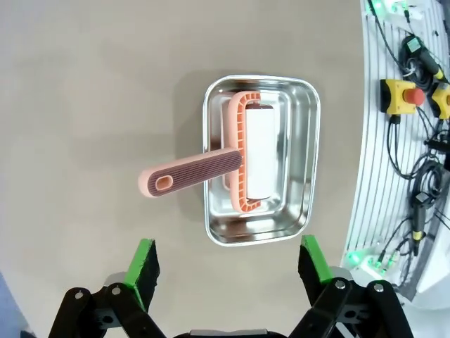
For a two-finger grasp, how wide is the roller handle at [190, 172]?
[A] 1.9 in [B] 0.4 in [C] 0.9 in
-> [C]
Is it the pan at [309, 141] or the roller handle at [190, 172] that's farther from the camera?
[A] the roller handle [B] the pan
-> [B]
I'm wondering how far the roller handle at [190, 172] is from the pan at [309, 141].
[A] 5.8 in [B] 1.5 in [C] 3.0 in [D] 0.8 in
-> [A]
